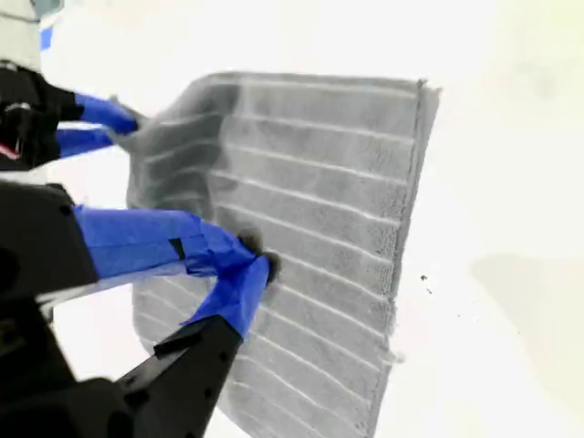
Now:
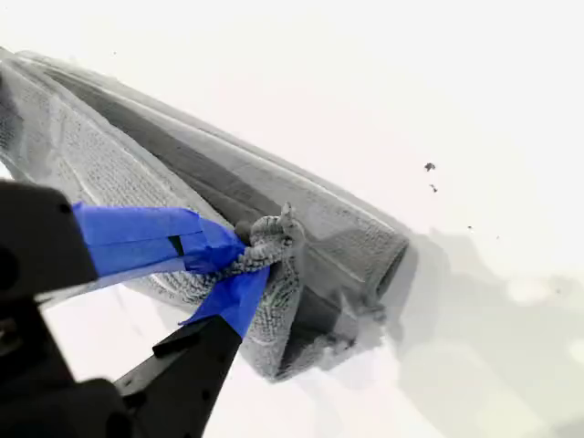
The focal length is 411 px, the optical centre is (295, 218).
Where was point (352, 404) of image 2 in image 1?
out of view
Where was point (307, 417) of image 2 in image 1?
out of view
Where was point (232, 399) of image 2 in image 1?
out of view
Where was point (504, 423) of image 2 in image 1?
out of view
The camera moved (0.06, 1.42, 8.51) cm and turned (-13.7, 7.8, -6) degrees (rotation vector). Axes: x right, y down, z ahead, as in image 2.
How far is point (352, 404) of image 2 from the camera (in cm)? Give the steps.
In image 1: out of view, so can't triangulate
Depth by eye ≈ 19.0 cm
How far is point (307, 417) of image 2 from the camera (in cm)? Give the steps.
In image 1: out of view, so can't triangulate
Depth by eye ≈ 20.6 cm
